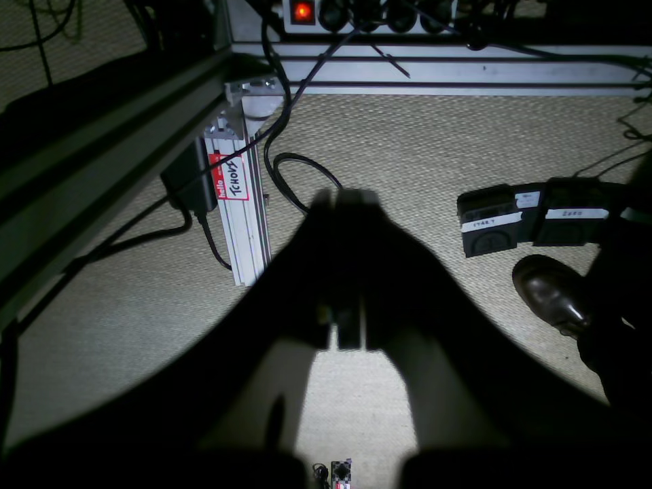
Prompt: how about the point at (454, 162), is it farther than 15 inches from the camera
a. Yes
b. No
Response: a

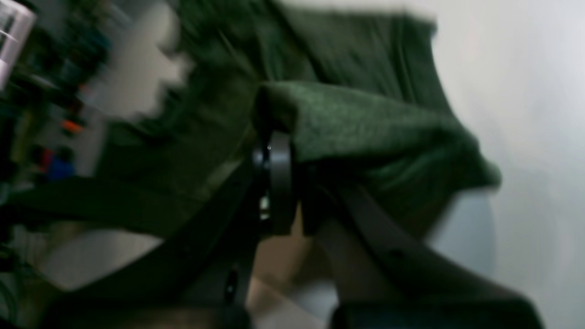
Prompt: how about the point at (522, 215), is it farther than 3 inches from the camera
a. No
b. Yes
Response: b

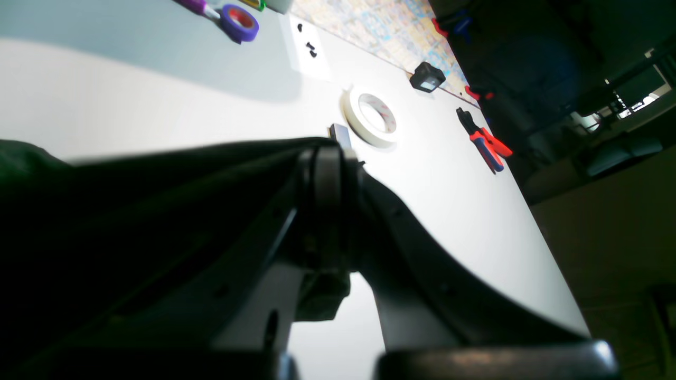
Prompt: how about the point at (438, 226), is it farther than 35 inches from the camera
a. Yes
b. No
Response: b

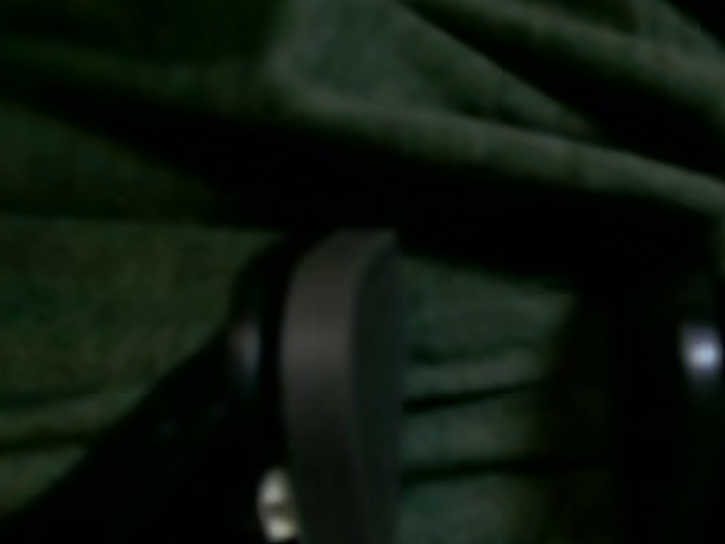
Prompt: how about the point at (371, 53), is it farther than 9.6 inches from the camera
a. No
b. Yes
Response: a

